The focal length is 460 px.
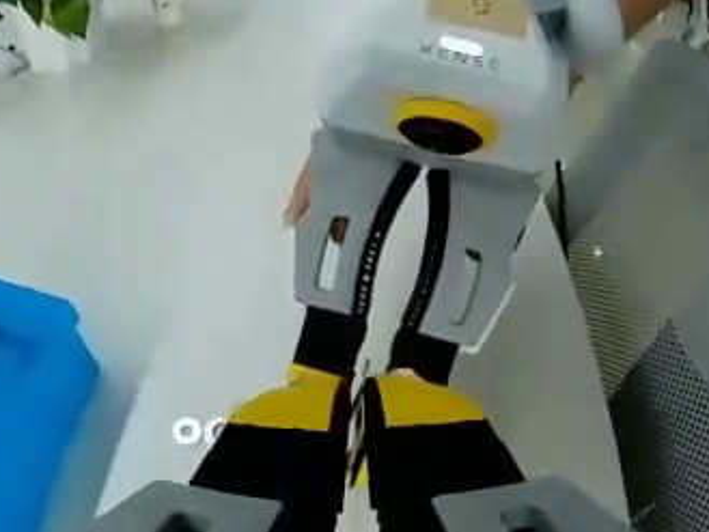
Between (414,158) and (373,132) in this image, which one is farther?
(414,158)

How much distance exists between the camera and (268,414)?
9.3 cm

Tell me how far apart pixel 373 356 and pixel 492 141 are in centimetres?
16.3

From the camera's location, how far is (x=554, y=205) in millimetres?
334

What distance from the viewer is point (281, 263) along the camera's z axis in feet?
0.962

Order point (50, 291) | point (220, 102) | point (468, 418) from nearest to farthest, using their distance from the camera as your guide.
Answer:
1. point (468, 418)
2. point (50, 291)
3. point (220, 102)

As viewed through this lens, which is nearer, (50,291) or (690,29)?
(50,291)

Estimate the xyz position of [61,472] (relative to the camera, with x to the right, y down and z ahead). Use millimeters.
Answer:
(-148, 117, 183)

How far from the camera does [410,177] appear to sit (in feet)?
0.532

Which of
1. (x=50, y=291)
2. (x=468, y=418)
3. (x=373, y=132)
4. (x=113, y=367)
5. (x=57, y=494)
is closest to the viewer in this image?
(x=468, y=418)

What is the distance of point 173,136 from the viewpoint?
0.397 meters

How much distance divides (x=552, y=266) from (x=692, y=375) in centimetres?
12.7

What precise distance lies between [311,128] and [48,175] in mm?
261

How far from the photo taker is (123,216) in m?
0.320

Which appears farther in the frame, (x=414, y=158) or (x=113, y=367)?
(x=113, y=367)

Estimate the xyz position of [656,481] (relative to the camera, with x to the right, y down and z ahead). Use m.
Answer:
(0.178, 0.142, 0.209)

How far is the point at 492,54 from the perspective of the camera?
0.300 ft

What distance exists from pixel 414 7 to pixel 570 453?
217mm

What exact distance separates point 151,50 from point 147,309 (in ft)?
1.567

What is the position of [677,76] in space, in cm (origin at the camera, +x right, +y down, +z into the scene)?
(22.4, -11.6, 23.3)

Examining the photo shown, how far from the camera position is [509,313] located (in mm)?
267

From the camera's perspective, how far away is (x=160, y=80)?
0.485m
